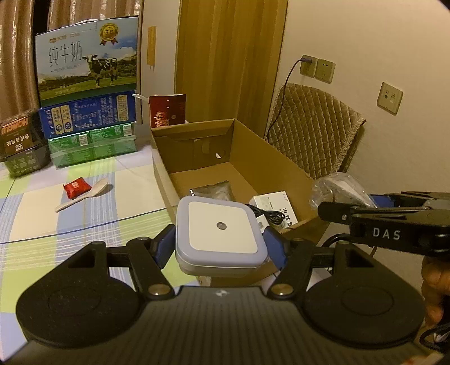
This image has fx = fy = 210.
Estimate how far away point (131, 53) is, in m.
0.415
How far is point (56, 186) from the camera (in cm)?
43.0
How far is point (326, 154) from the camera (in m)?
0.717
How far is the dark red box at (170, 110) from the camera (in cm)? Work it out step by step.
Physical span: about 9.8 cm
Edges: (149, 112), (185, 110)
Span in the image = sqrt((185 - 149)^2 + (112 - 110)^2) = 36 px
Distance = focal length * physical span / span in the image = 210 * 9.8 / 36 = 57.2 cm
